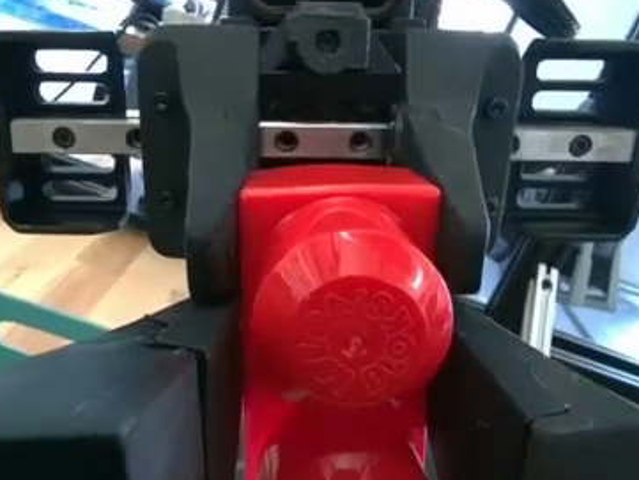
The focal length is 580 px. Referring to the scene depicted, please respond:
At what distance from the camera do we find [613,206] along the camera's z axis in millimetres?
178

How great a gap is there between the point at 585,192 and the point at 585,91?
0.104ft

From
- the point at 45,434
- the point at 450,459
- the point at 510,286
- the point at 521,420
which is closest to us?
the point at 45,434

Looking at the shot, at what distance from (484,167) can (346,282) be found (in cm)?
8.3

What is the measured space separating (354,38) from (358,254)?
9.0cm

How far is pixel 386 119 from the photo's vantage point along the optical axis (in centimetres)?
15.4

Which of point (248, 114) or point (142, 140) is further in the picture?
point (142, 140)

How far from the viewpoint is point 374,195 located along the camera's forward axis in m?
0.098

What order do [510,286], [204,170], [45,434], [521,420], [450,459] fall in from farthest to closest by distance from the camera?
[510,286] → [204,170] → [450,459] → [521,420] → [45,434]

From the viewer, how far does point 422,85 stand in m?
0.138

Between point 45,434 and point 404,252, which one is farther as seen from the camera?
point 404,252

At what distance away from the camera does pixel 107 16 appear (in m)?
3.565

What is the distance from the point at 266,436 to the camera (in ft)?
0.306

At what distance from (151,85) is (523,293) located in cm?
53.8

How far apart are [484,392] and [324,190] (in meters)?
0.040

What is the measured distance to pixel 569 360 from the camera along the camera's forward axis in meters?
0.675

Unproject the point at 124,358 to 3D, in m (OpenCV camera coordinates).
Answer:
(-0.022, 0.013, 0.064)

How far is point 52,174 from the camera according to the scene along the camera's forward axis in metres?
0.167

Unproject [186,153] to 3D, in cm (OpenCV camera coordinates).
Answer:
(-3.4, -2.2, 14.3)

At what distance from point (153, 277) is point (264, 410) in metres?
0.440

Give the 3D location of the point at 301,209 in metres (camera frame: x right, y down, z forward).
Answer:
(-0.003, -0.005, 0.093)

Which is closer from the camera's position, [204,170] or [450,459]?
[450,459]

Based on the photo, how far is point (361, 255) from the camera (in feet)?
0.250
